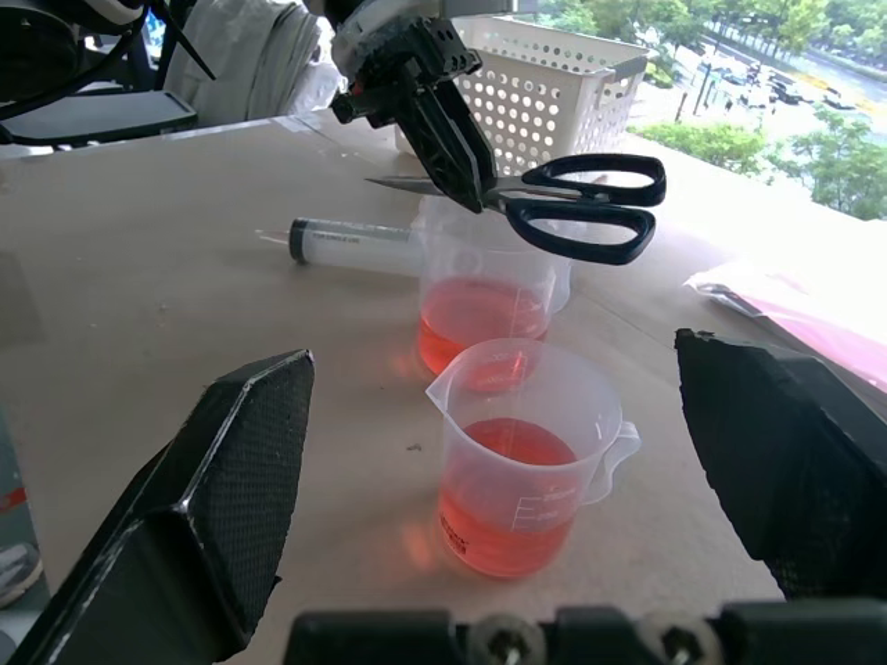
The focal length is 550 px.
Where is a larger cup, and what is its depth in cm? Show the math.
Position in the image: (534, 446)
Endpoints: (442, 529), (587, 362)
Span in the image = √((587 - 442)² + (529 - 362)²) = 221 px
True span ≈ 10.5 cm
Depth = focal length · true span / span in the image = 550 · 10.5 / 221 = 26.1 cm
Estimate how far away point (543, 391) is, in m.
0.263
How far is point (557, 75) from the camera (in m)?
0.478
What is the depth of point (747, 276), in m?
0.486
